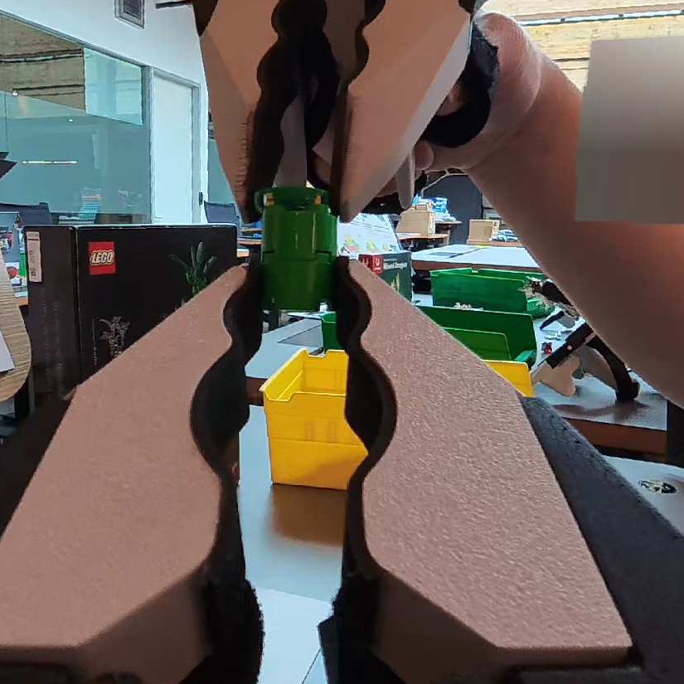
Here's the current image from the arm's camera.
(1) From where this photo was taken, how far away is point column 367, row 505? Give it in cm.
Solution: 7.9 cm
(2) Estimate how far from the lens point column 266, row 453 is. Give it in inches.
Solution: 30.6 in
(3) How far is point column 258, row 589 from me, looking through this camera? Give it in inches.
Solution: 19.6 in
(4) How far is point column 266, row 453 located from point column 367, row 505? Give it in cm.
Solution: 71.2 cm
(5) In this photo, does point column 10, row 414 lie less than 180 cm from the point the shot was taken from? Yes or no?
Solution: No
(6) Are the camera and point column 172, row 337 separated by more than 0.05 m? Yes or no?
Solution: Yes
